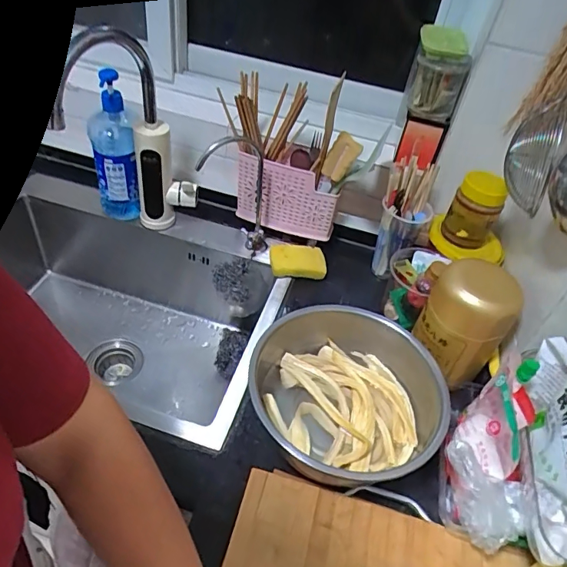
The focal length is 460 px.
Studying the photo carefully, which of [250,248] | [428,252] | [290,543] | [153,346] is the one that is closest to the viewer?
[290,543]

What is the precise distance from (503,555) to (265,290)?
50.6 centimetres

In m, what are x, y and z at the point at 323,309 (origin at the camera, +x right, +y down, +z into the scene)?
(0.056, 0.036, 0.653)

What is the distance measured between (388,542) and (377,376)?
0.205 m

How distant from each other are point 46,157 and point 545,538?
105.1 cm

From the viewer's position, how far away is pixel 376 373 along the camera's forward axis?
64.9cm

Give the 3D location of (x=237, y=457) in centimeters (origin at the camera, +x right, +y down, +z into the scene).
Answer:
(-5.8, 21.7, 57.8)

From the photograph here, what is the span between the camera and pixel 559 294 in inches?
21.99

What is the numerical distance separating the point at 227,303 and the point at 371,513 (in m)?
0.400

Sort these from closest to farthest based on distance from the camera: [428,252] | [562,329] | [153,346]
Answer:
[562,329] < [428,252] < [153,346]

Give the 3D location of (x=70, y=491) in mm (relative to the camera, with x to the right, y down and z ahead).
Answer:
(-165, 160, 357)

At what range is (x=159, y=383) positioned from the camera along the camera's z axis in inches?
34.97

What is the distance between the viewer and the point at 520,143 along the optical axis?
57.9 centimetres

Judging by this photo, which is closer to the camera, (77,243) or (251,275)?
(251,275)

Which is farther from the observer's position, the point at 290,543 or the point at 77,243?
the point at 77,243

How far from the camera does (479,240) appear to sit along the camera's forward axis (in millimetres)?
721

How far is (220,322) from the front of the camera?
941 millimetres

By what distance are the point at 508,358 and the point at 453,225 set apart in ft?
0.722

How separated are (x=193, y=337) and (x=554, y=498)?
2.194ft

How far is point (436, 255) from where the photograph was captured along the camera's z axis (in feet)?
2.365

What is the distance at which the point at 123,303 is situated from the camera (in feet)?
3.208

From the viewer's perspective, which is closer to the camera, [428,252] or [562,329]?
[562,329]

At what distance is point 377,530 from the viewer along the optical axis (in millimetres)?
523
